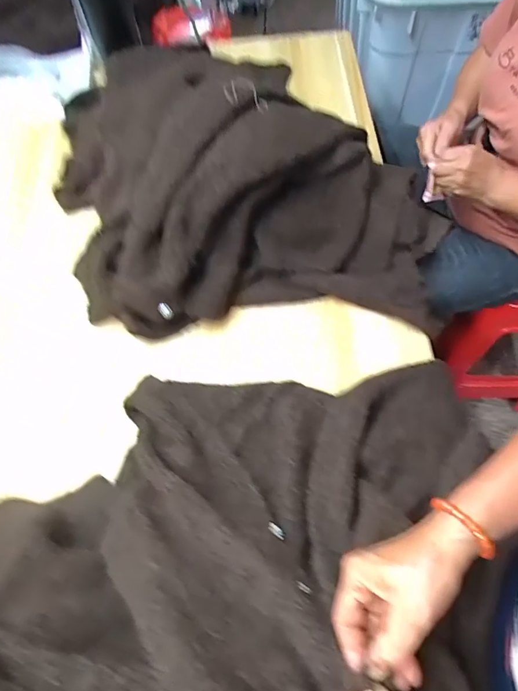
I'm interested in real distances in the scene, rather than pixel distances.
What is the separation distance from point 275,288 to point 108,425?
2.072ft

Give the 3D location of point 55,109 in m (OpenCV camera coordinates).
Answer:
(-0.384, -0.444, 0.852)

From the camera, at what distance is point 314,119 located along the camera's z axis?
0.64 meters

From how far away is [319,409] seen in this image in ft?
1.79

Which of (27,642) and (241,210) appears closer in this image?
(27,642)

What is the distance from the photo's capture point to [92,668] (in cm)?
30.8

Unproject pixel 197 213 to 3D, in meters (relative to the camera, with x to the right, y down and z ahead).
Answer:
(-0.080, -0.173, 0.577)

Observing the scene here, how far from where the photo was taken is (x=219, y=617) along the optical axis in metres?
0.35

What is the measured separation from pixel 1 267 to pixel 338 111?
0.80m

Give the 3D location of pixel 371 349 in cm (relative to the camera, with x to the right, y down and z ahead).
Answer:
(17.7, 0.8, 66.3)

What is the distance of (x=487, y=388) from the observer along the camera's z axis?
1147mm

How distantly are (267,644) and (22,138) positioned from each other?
95.3 centimetres

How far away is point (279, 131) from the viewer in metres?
0.59

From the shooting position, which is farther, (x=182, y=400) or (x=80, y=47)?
(x=80, y=47)

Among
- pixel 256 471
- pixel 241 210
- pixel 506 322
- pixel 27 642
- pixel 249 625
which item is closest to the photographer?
pixel 27 642

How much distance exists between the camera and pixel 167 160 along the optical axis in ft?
1.91

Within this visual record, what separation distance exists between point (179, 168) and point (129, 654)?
1.809 ft

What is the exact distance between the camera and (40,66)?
35.26 inches

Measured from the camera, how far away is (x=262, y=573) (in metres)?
0.38

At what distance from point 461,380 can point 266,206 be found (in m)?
0.80

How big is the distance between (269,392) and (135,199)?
32.1cm

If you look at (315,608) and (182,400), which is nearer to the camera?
(315,608)

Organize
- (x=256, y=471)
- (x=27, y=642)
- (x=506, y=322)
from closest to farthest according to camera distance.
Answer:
(x=27, y=642) → (x=256, y=471) → (x=506, y=322)
